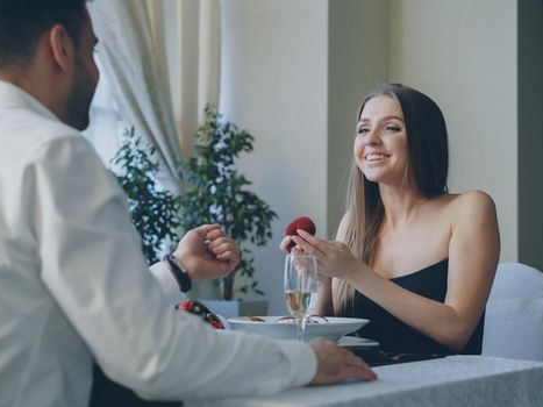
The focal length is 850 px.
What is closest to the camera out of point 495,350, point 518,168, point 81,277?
point 81,277

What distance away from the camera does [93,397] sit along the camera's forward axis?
3.99ft

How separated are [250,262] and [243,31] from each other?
4.31ft

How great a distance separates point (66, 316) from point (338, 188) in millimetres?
3325

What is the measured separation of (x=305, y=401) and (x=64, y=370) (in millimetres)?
331

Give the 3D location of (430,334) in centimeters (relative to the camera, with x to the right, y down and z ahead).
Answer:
(39, 32, 207)

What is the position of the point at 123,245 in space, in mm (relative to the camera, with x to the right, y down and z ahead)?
(-186, 54, 1067)

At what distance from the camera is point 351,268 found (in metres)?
2.02

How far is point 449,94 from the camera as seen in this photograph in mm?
4480

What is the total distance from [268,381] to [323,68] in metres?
3.36

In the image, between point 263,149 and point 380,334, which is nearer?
point 380,334

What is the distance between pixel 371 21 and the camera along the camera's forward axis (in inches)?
183

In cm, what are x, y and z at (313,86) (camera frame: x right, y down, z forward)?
(22, -61, 441)

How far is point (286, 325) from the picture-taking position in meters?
1.67

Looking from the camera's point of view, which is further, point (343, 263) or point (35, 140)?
point (343, 263)

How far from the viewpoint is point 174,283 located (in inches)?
65.8

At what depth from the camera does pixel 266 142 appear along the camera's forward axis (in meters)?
4.60

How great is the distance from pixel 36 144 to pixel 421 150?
1.50 meters

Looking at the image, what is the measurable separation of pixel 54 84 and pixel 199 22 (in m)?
3.47

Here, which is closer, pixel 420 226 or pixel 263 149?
pixel 420 226

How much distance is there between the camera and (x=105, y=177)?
1.09m

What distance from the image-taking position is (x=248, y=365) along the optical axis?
44.5 inches

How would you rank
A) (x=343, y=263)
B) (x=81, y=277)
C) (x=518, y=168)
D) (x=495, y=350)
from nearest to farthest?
1. (x=81, y=277)
2. (x=343, y=263)
3. (x=495, y=350)
4. (x=518, y=168)
